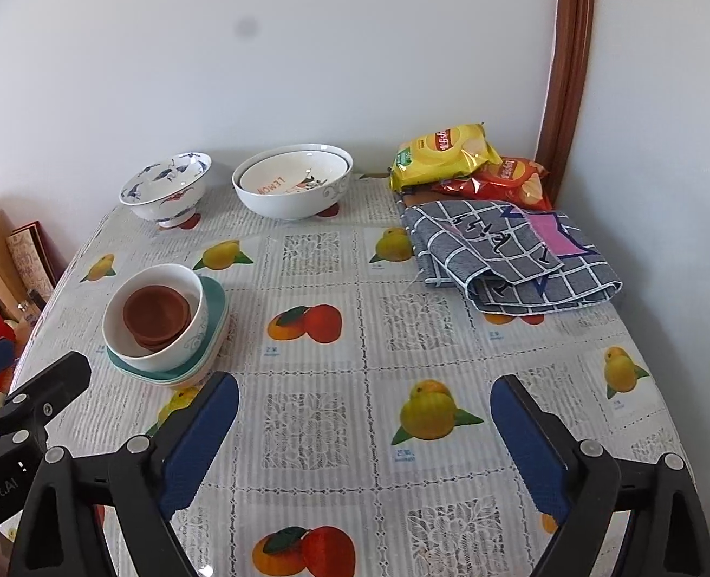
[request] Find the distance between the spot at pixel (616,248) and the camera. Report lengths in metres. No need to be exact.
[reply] 0.47 metres.
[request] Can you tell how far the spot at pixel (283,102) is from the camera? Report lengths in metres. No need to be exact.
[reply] 0.53 metres.
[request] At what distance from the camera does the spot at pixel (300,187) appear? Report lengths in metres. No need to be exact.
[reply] 0.56 metres.
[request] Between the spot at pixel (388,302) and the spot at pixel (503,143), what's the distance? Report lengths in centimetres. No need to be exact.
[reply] 48 centimetres.
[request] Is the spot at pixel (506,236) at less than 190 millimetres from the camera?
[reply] No.
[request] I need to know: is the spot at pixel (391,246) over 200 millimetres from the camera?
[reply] Yes.
